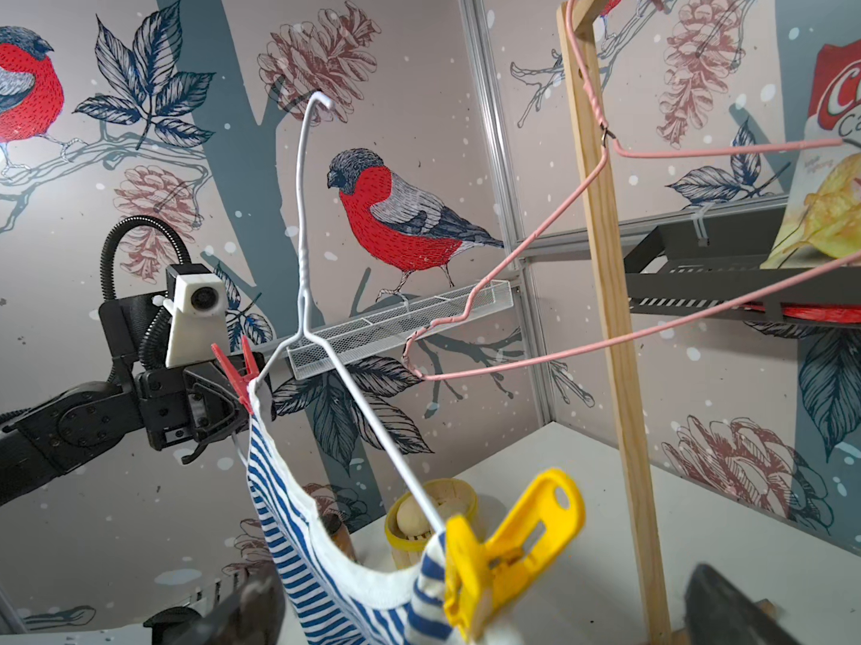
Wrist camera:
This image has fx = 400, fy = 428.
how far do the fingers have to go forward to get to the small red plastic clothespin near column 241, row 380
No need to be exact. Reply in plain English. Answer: Ignoring sideways offset, the small red plastic clothespin near column 241, row 380 is ahead of the fingertips along the gripper's pointing direction by 0.20m.
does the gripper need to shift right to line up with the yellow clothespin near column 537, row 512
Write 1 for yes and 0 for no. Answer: 1
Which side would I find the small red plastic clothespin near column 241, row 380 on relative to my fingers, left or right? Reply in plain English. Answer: The side of the gripper that the small red plastic clothespin near column 241, row 380 is on is the left.
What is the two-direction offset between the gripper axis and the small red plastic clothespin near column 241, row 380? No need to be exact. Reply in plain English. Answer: To line the gripper up with the small red plastic clothespin near column 241, row 380 in its own frame, it should move 0.18m to the left and 0.06m down.
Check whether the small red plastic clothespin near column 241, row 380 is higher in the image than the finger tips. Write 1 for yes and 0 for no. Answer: 1.
